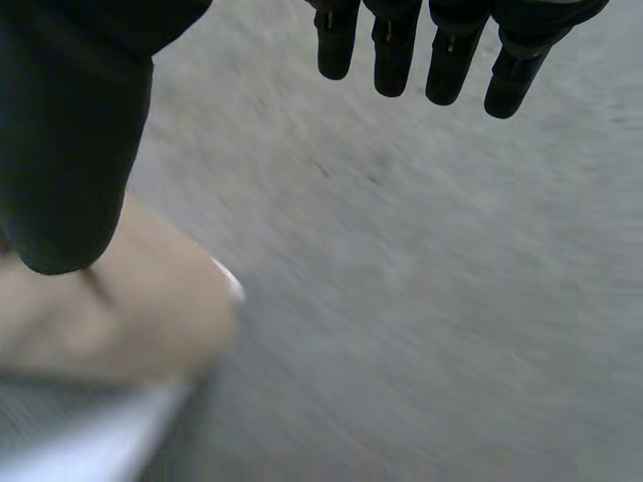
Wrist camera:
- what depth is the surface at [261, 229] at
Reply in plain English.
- I'd estimate 60.5 cm.
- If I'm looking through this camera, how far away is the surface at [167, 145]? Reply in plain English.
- The surface at [167, 145] sits about 58.4 cm away.
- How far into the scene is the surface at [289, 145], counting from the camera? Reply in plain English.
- Roughly 58.0 cm from the viewpoint.
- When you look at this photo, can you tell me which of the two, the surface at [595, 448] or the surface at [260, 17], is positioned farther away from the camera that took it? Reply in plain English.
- The surface at [595, 448] sits farther back.
